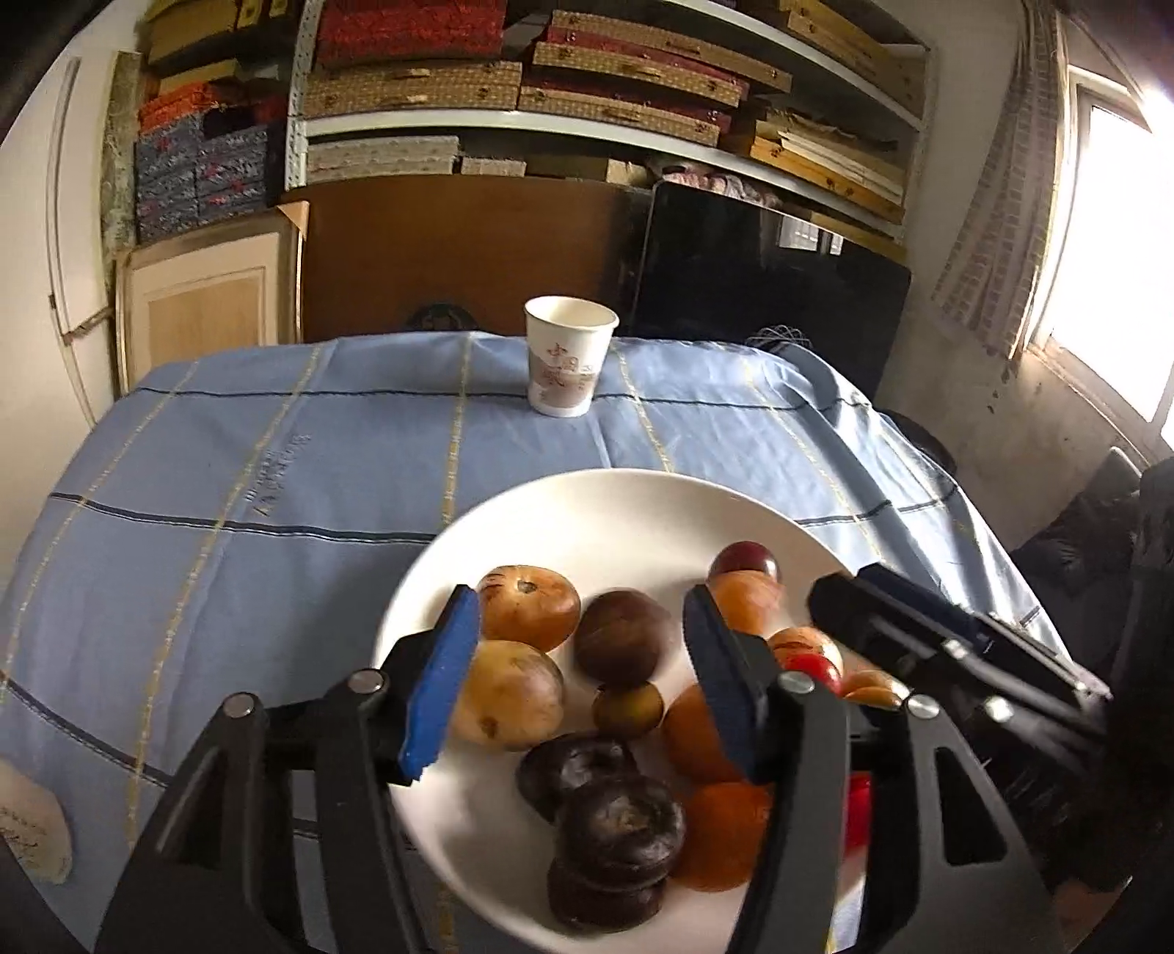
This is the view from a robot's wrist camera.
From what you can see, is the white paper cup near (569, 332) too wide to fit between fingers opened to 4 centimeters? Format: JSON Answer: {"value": true}
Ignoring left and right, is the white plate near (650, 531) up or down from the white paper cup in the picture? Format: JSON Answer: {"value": "down"}
